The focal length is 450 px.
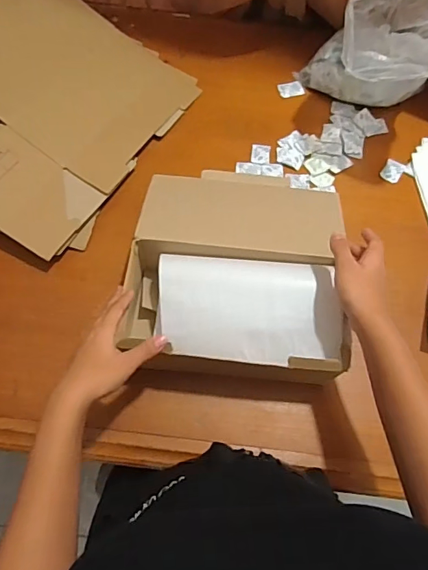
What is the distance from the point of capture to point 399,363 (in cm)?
42.8

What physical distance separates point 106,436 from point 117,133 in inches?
17.95

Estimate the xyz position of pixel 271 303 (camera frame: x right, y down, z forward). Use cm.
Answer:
(6.9, 2.2, 53.9)

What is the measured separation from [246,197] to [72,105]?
1.044ft

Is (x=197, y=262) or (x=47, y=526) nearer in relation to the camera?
(x=47, y=526)

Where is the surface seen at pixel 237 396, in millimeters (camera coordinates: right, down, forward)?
(31, 146, 585)

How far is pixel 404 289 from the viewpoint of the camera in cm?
64.1

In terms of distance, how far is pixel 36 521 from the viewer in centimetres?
36.4

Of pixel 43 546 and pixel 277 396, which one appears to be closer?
pixel 43 546

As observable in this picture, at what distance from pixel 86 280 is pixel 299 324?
0.31 m

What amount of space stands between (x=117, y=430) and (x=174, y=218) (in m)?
0.28

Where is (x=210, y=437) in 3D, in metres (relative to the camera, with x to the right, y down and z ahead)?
(-0.005, 0.196, 0.571)

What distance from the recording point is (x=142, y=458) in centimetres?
55.9

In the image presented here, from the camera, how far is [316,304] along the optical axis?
0.53m

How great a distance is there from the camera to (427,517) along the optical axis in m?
0.37

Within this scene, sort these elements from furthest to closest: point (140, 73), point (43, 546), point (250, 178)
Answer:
point (140, 73)
point (250, 178)
point (43, 546)

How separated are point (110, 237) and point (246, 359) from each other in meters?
0.28

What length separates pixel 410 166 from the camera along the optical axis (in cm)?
71.8

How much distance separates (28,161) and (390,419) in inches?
22.96

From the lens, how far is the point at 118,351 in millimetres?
455

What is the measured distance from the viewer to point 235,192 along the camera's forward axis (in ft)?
2.07

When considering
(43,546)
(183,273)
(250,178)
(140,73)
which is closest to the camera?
(43,546)

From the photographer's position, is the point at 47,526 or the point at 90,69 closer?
the point at 47,526
